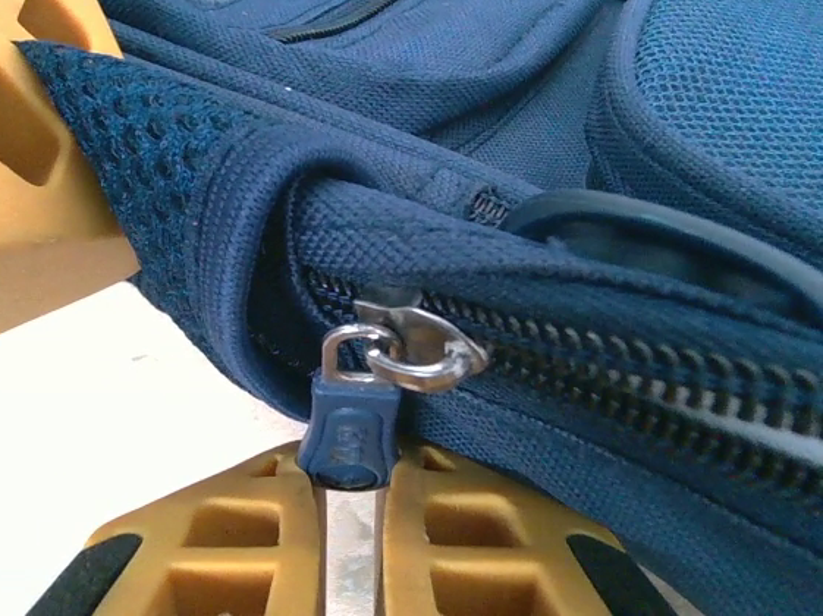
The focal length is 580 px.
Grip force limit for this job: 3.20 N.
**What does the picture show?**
Yellow gripper fingers are close to a blue fabric bag with a metal zipper pull hanging from it.

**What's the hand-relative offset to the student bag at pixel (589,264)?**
21 millimeters right, 49 millimeters up and 23 millimeters back

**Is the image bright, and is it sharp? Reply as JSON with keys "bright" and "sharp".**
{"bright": true, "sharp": "slightly soft"}

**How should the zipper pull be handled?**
Grip the tab firmly and pull it smoothly along the line of the zipper teeth.

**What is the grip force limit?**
3.20 N

